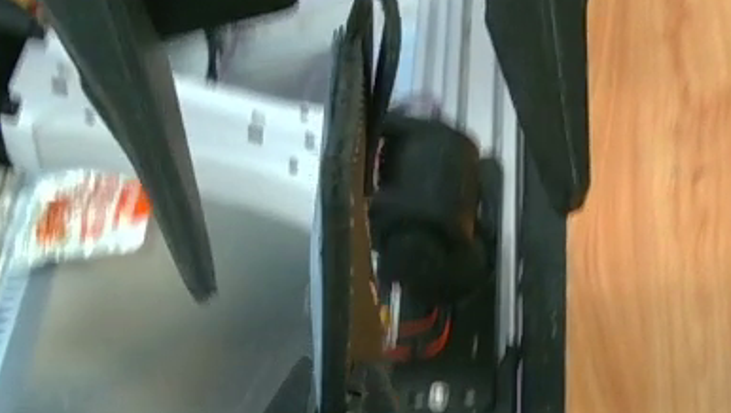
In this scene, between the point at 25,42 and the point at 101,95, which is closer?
the point at 101,95

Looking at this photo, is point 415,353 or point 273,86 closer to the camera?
point 415,353

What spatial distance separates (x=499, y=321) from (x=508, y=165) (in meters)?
0.130

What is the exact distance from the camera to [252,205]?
1.501 feet

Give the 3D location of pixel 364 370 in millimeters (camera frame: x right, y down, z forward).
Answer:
(0, 26, 129)

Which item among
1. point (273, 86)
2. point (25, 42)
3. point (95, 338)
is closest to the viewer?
point (25, 42)

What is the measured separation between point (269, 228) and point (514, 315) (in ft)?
0.736

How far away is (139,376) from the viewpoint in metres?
0.643

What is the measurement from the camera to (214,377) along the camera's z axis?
61.2cm

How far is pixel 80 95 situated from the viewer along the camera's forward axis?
0.425m

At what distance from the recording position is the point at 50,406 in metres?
0.667

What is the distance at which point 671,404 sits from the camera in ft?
1.533

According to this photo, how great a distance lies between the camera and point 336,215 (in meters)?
0.123

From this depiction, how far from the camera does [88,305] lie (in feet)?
2.328

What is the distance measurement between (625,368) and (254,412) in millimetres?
261

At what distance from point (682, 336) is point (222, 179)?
11.37 inches

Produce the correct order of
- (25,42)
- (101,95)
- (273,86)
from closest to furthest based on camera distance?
(101,95), (25,42), (273,86)

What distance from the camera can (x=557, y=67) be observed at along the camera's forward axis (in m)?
0.171

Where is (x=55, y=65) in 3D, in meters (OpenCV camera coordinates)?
(-0.161, -0.072, 0.432)

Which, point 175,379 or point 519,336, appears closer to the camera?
point 519,336

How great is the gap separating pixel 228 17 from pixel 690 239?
0.396 meters

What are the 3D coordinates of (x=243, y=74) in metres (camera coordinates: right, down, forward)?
(-0.115, -0.123, 0.784)

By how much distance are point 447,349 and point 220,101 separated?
0.221m
